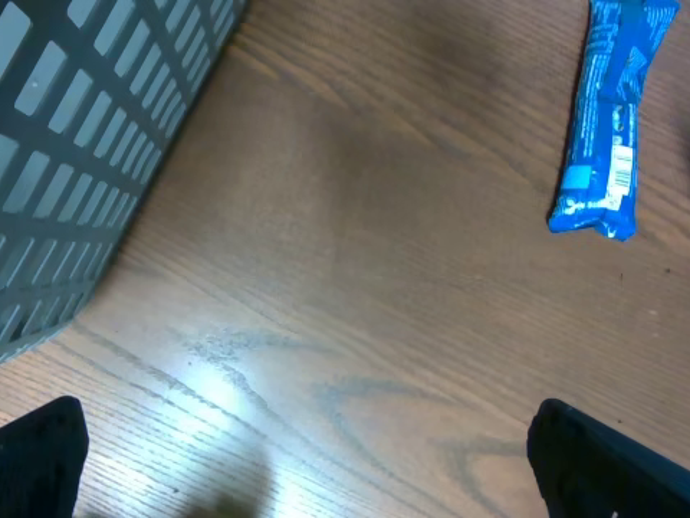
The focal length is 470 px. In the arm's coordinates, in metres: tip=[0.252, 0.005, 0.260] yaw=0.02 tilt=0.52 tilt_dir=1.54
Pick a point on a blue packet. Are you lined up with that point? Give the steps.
Blue packet: at (628, 22)
Where the gripper would land: (292, 323)
Offset right in the picture ≈ 0.255 m
Offset up in the picture ≈ 0.236 m
Picture right, in the arm's axes = (cos(yaw), sin(yaw)) = (cos(0.02), sin(0.02)) = (1.000, 0.020)
Picture up, in the arm's axes = (-sin(yaw), cos(yaw)) = (-0.020, 1.000)
Move = offset right × picture right + offset up × picture up = 0.255 × (1.000, 0.020) + 0.236 × (-0.020, 1.000) = (0.250, 0.241) m
Goal = tip + move = (0.252, 0.005) + (0.250, 0.241) = (0.502, 0.246) m
Distance to move = √(0.250² + 0.241²) = 0.347 m
Lined up (within 0.02 m)? 0.347 ≥ 0.02, so no
